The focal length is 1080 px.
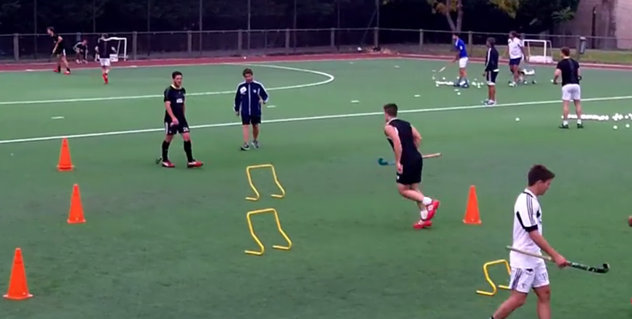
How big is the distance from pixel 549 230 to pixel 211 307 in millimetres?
5424

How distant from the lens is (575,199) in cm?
1616

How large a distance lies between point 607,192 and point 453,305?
724 cm

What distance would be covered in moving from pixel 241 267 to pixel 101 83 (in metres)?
27.8

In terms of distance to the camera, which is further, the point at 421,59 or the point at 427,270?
the point at 421,59

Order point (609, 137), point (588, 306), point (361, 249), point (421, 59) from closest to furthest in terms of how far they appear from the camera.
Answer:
point (588, 306)
point (361, 249)
point (609, 137)
point (421, 59)

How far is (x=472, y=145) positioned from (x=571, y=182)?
4884mm

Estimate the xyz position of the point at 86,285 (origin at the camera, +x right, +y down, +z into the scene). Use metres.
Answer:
(-2.34, 1.29, 10.98)

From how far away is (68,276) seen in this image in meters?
11.4

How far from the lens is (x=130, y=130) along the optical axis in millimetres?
24516

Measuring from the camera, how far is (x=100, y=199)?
15992 millimetres

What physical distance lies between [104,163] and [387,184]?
17.8 ft

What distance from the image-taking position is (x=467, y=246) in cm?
1299

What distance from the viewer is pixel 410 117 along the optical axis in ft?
90.2

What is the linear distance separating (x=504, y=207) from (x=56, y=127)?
12852mm

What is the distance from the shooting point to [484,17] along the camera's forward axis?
66875mm

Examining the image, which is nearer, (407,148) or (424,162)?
(407,148)

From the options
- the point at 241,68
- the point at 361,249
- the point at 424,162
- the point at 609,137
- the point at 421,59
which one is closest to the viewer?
the point at 361,249

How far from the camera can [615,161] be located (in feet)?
66.3

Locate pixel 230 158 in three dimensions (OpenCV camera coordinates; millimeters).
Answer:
(-1614, -18, 20391)

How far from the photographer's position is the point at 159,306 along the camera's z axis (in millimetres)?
10242

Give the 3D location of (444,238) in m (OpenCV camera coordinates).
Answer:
(1.61, 0.99, 13.45)
